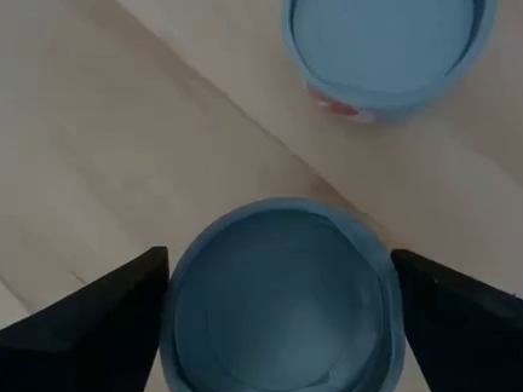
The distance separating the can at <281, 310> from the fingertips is 1 cm.
